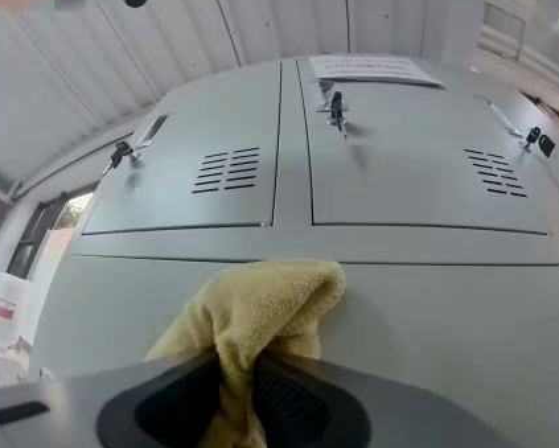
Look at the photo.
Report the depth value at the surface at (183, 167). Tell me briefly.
22.1 cm from the camera.

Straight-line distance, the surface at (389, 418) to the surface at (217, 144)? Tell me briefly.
About 26.9 cm, straight-line.

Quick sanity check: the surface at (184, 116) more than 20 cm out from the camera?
yes

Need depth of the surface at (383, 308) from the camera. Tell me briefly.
Looks like 11.2 cm.

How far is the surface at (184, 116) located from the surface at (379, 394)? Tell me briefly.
Roughly 40.4 cm.

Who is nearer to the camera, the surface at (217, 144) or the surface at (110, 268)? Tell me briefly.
That's the surface at (110, 268).

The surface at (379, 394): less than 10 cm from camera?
yes

